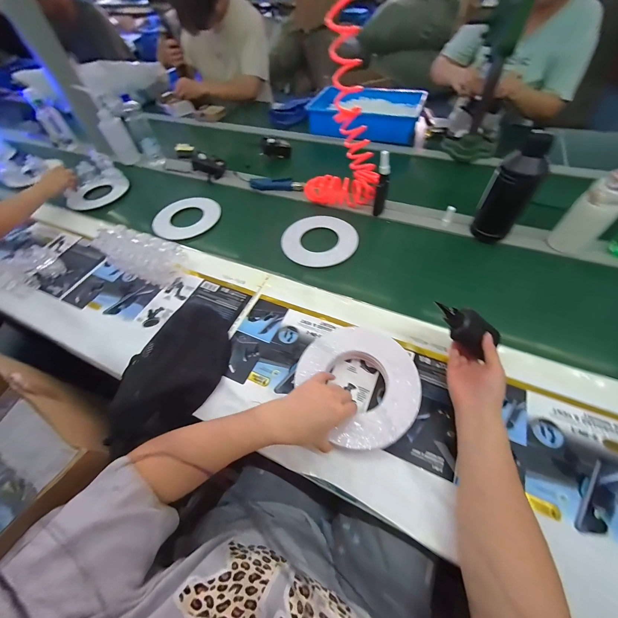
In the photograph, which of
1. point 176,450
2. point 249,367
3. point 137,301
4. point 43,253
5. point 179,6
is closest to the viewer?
point 176,450

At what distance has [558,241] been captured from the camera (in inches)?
24.55

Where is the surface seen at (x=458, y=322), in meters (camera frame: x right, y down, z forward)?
(0.225, 0.020, 0.402)

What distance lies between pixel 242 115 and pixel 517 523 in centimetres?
169.8

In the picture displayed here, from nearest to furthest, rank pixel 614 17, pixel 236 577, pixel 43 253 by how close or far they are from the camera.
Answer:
pixel 236 577 < pixel 43 253 < pixel 614 17

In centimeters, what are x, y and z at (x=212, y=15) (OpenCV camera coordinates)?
(-41.5, -126.8, 115.2)

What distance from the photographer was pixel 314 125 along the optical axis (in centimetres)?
104.3

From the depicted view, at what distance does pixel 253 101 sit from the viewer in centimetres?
134.4

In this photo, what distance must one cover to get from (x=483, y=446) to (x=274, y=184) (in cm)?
83.8

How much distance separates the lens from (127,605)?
20.4 cm

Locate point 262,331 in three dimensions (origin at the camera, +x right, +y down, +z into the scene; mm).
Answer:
(-95, 46, 550)

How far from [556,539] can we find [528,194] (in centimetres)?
59.7

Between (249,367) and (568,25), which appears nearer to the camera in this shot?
(249,367)

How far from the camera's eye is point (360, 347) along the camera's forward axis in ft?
1.525

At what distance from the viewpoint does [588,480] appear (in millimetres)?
368

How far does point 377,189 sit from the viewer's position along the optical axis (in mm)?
701

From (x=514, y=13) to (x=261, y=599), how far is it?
121.5 cm

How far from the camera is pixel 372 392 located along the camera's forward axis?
463 mm

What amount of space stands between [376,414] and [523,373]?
31.0cm

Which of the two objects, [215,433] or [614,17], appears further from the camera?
[614,17]

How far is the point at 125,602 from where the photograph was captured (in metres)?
0.206

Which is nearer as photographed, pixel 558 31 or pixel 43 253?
pixel 43 253

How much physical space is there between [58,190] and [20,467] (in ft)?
2.664
